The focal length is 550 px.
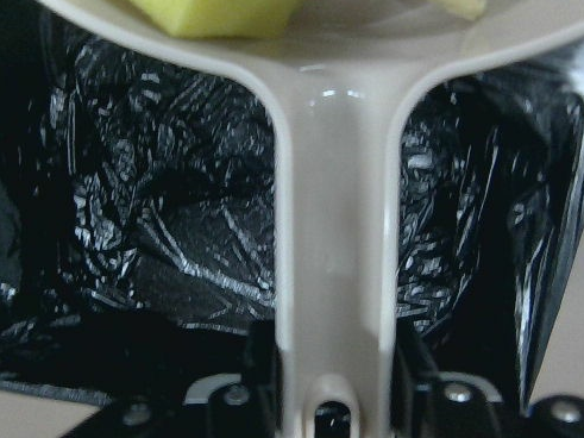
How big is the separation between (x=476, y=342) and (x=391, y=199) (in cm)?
20.6

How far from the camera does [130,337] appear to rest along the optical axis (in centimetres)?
34.7

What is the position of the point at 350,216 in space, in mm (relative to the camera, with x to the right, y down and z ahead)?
(14, -1, 137)

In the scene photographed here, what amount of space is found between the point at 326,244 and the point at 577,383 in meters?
0.35

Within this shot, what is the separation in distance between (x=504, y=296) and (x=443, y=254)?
4.1cm

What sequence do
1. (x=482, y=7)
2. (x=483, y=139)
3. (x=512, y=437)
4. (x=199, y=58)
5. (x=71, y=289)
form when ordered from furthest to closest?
(x=71, y=289) > (x=483, y=139) > (x=482, y=7) > (x=199, y=58) > (x=512, y=437)

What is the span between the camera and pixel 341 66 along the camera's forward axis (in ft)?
0.44

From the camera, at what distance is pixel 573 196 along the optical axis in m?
0.28

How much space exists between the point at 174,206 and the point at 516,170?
0.20 meters

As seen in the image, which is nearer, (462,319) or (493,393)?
(493,393)

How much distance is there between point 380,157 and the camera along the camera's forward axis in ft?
0.43

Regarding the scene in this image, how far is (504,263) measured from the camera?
299mm

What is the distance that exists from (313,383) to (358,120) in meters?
0.07

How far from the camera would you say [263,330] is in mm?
142

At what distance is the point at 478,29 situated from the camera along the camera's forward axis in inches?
5.87

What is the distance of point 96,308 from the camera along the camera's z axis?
343 mm

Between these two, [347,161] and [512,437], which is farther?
[347,161]

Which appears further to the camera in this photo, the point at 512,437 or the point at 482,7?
the point at 482,7

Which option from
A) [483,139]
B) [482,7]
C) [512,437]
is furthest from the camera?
[483,139]

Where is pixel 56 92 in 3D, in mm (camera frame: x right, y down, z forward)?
(-135, -73, 318)

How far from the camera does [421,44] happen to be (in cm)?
14.9

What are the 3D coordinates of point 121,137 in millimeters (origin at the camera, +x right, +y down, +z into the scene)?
(-101, -48, 327)
